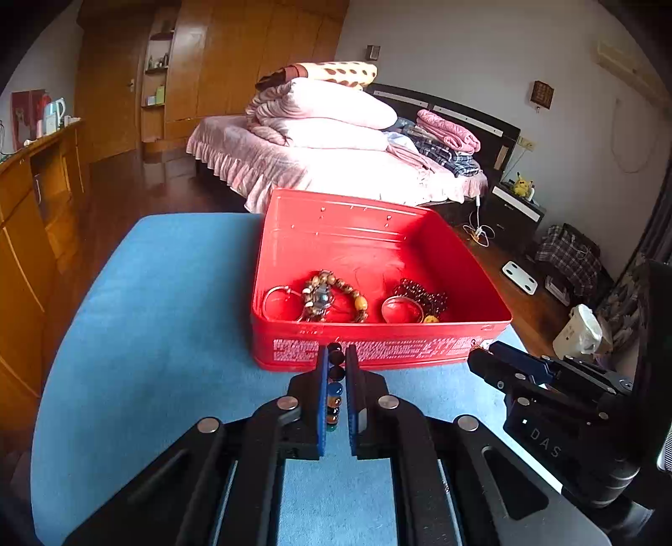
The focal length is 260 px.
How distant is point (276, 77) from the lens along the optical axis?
812 millimetres

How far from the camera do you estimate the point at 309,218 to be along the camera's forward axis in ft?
1.176

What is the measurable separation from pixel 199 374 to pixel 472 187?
2.098m

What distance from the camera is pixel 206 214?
1.198 ft

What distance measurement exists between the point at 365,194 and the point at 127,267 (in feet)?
3.052

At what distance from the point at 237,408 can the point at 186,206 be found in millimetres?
1658

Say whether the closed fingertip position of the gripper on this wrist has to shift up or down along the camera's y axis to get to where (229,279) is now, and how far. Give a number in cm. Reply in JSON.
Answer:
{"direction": "up", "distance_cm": 4.2}

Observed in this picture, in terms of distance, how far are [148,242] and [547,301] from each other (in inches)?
83.15

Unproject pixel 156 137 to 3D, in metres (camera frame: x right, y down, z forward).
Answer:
(-2.188, -1.804, 2.176)

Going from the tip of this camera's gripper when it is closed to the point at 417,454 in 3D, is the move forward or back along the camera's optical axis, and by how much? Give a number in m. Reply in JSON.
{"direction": "back", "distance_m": 0.079}

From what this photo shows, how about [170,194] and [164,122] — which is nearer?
[170,194]

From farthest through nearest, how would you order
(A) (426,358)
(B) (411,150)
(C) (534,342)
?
1. (B) (411,150)
2. (C) (534,342)
3. (A) (426,358)

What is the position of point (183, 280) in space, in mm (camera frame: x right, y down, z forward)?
(-175, -6, 258)

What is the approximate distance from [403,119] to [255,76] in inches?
74.98

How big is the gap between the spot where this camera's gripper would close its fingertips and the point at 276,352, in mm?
74

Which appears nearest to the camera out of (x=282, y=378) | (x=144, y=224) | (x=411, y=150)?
(x=282, y=378)

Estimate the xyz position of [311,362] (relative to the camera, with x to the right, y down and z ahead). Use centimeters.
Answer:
(-2.0, 6.2, 20.1)

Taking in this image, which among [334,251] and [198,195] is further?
[198,195]

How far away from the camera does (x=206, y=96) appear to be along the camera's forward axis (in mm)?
2116

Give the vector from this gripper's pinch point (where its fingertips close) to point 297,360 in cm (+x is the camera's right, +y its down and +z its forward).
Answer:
(-3.1, 2.4, 6.6)

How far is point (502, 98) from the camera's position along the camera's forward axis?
1.525m

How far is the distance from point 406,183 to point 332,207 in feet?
3.166

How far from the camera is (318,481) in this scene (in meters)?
0.145

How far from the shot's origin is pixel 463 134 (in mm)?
1307

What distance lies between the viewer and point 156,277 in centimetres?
25.2

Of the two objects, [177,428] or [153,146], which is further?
[153,146]

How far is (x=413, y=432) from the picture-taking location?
0.060 meters
